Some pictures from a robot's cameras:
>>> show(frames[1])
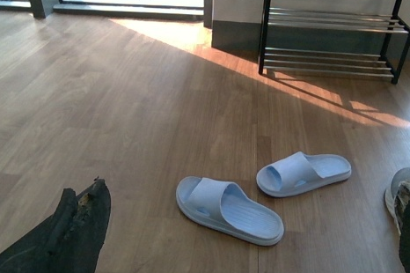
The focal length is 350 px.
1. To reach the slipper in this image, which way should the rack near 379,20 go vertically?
down
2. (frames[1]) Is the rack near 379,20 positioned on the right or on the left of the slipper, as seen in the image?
right
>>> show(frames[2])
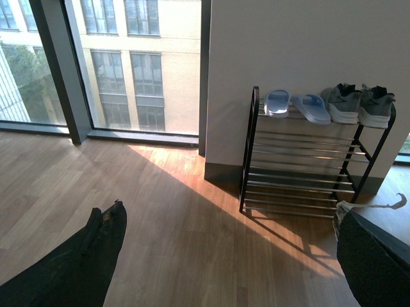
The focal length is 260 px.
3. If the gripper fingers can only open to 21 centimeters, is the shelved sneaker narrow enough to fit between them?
yes
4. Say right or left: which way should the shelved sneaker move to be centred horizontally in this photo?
left
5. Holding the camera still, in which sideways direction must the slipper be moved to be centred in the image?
left
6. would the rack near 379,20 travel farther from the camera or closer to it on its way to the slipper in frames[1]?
closer
